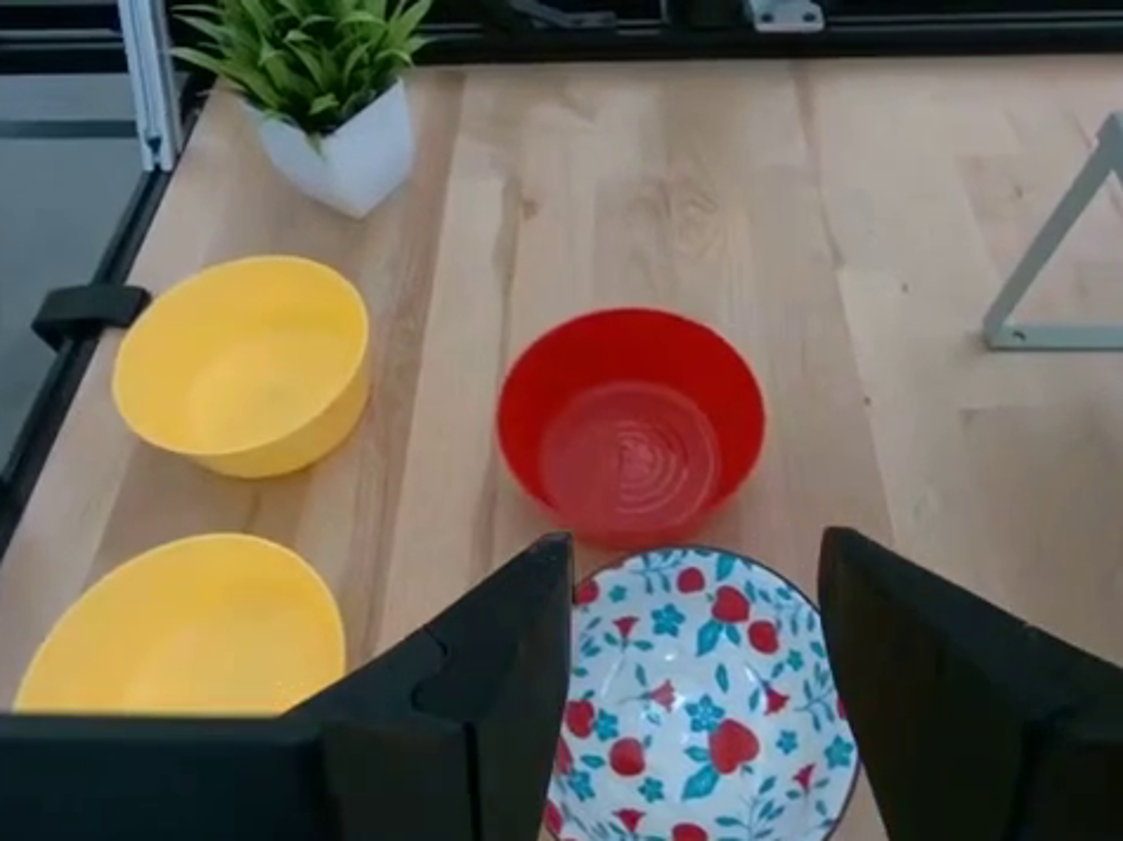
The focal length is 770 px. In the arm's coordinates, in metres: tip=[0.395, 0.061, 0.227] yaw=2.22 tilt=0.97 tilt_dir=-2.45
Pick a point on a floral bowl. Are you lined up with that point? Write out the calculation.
Floral bowl: at (698, 707)
Going straight down, the gripper lands at: (673, 811)
Offset right in the image ~ 0.011 m
Offset up in the image ~ 0.038 m
Image right, in the arm's axes = (cos(yaw), sin(yaw)) = (cos(2.22), sin(2.22)) = (-0.605, 0.797)
Image up, in the arm's axes = (-sin(yaw), cos(yaw)) = (-0.797, -0.605)
Move = offset right * image right + offset up * image up = 0.011 * (-0.605, 0.797) + 0.038 * (-0.797, -0.605) = (-0.037, -0.014) m
Goal = tip + move = (0.395, 0.061) + (-0.037, -0.014) = (0.358, 0.047) m
Length of the move = sqrt((-0.037)**2 + (-0.014)**2) = 0.040 m
Lined up (within 0.02 m)? 0.040 >= 0.02, so no
